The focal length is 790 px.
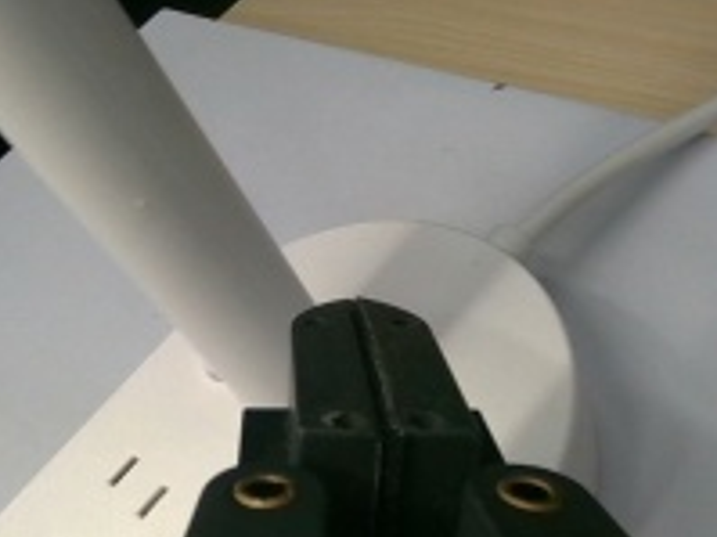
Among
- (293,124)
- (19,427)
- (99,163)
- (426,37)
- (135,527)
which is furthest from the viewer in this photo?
(426,37)

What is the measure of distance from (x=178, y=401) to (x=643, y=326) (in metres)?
0.105

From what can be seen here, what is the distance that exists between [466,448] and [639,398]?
104 mm

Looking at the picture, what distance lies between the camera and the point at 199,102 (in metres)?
0.317

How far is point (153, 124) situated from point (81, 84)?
1.2 centimetres

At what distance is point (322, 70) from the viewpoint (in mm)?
295

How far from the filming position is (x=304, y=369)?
88 mm

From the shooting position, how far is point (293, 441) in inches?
3.11

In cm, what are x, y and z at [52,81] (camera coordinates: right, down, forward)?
(-3.7, -2.3, 9.2)

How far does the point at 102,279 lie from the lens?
26.5 centimetres

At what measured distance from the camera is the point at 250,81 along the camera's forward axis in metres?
0.311

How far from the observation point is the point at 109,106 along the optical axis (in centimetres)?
9.8

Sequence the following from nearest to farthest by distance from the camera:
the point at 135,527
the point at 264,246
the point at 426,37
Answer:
the point at 264,246 → the point at 135,527 → the point at 426,37

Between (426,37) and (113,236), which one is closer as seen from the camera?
(113,236)

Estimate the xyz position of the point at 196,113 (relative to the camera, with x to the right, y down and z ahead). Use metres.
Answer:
(-0.066, -0.062, 0.313)

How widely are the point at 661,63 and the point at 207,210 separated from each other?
0.191m

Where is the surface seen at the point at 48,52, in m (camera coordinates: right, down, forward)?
(-0.037, -0.026, 0.090)

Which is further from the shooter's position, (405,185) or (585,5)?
(585,5)

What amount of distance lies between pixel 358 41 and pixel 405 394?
0.880 feet

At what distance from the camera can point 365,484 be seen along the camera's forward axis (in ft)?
0.250

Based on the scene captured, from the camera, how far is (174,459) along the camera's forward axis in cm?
16.3

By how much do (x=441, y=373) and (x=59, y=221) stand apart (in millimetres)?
247

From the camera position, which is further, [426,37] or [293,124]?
[426,37]
